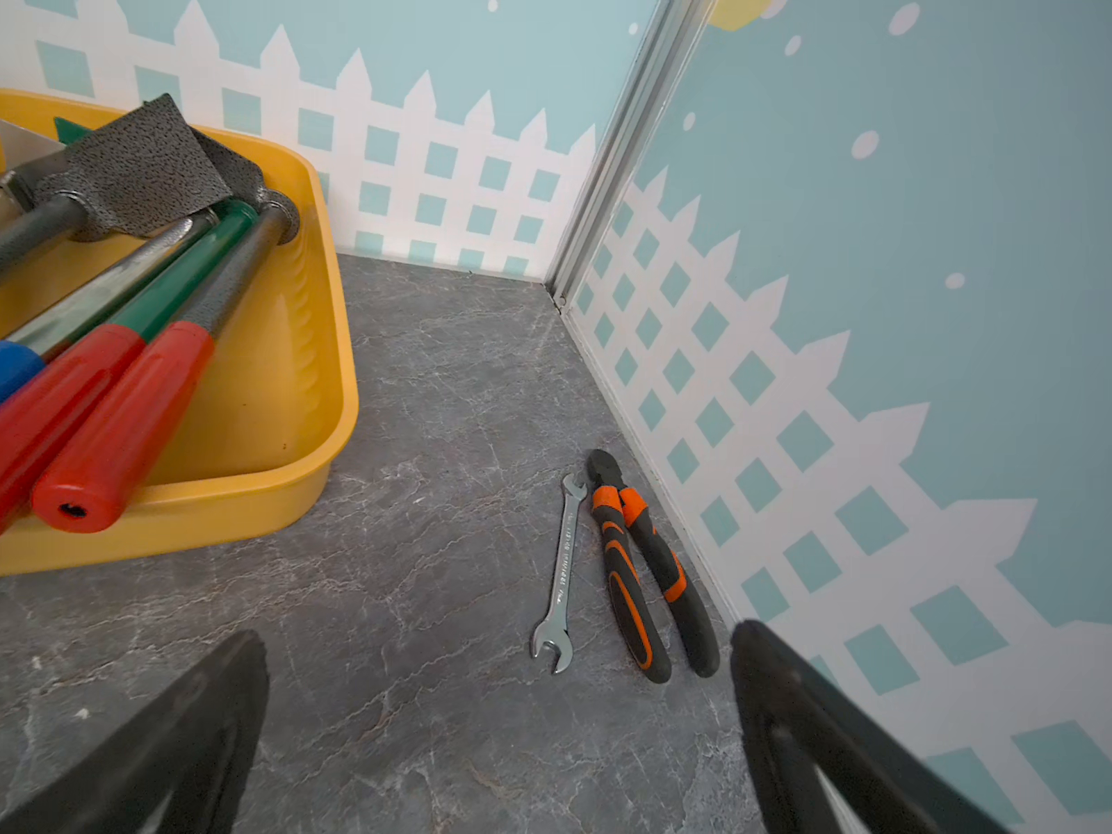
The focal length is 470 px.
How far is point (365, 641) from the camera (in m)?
0.24
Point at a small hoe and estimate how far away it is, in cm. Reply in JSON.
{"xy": [141, 170], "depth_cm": 34.9}
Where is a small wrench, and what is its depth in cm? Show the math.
Location: (563, 572)
Edge pixels: (551, 649), (567, 474)
Size in pixels = √((567 − 551)² + (649 − 474)²) = 176 px
Physical size ≈ 12.1 cm
Distance = focal length × physical size ÷ size in pixels = 470 × 12.1 ÷ 176 = 32.3 cm
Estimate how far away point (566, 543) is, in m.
0.32
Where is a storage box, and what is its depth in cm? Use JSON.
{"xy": [299, 404], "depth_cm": 32.1}
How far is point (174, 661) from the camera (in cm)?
20.9
